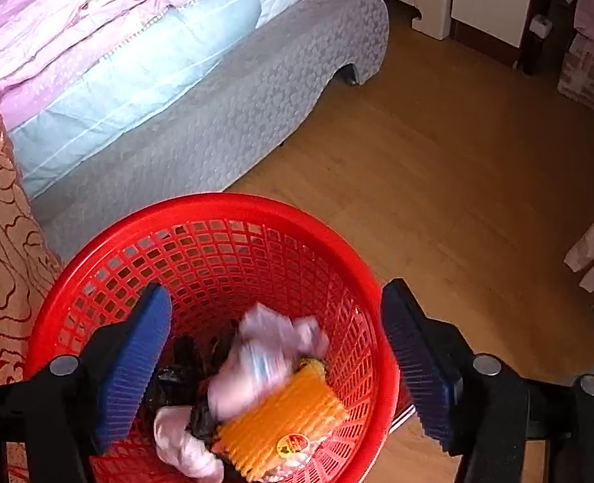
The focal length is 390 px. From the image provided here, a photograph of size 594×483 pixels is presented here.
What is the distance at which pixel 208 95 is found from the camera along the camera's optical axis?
0.768 m

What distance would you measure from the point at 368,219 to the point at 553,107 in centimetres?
76.5

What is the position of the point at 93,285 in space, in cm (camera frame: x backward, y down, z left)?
(-23.1, 3.2, 13.2)

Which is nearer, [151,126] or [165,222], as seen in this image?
[165,222]

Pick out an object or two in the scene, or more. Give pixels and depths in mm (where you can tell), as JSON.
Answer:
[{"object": "red mesh basket", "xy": [215, 210]}, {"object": "pale snack bag", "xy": [261, 358], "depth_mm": 244}, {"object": "orange foam net", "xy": [280, 422]}]

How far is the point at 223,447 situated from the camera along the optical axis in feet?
0.774

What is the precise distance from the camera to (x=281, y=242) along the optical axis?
24.3 centimetres

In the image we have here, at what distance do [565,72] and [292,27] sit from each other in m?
0.920

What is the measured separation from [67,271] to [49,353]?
0.179 ft

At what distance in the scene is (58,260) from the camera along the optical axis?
321mm

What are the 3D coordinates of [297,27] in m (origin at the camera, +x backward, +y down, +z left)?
(-0.833, -0.506, -0.007)

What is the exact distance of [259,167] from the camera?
98.5 cm

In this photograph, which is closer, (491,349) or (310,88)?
(491,349)

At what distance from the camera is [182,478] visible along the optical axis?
0.252 metres

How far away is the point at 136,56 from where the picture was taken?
660 millimetres

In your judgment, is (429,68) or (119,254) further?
(429,68)

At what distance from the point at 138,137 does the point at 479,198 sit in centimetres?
78.4

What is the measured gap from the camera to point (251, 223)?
0.240m
